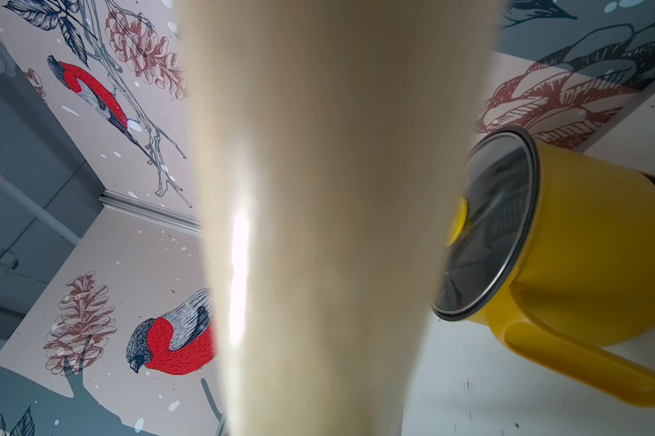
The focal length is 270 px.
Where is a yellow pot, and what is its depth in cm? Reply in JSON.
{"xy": [569, 266], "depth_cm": 18.8}
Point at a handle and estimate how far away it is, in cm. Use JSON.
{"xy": [539, 343], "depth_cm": 18.0}
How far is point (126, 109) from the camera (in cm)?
55.2
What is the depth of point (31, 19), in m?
0.456
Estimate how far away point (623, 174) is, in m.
0.208
